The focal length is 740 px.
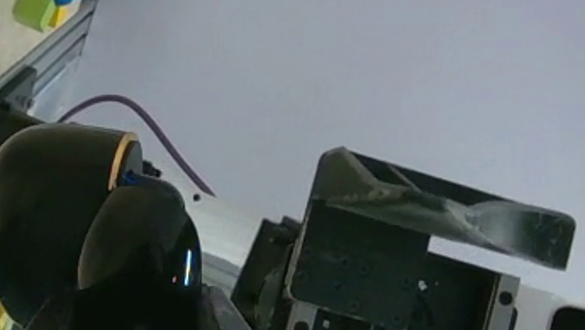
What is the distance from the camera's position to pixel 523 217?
0.29 meters

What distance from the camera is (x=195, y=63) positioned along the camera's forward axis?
2.963 feet

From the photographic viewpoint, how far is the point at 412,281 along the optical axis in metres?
0.29

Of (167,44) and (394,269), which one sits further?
(167,44)

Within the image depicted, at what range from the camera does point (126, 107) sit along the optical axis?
0.93 metres

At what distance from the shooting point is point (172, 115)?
93.7 centimetres

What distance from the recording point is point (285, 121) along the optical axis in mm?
930

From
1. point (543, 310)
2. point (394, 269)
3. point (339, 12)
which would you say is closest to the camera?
point (394, 269)

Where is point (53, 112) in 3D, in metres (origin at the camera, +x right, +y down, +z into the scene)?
(-0.295, -0.067, 0.876)

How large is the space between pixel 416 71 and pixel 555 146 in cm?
18.3

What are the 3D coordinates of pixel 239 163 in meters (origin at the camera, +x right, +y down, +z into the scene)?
(-0.071, -0.002, 0.960)

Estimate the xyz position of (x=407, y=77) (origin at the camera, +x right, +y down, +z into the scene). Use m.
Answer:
(0.126, -0.100, 0.894)

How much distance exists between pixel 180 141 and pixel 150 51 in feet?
0.41

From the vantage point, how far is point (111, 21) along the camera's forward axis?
2.905ft

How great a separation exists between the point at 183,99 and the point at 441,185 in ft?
2.19

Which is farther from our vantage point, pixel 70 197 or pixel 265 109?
pixel 265 109

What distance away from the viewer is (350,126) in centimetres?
92.7

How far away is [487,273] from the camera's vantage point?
32.1 centimetres

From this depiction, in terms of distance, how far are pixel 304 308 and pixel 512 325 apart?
87mm

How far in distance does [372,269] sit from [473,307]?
54 millimetres

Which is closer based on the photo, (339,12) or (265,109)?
(339,12)

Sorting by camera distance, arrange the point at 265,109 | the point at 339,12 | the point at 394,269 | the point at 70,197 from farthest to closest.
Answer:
the point at 265,109 > the point at 339,12 > the point at 394,269 > the point at 70,197

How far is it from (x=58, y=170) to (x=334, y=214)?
0.16 meters
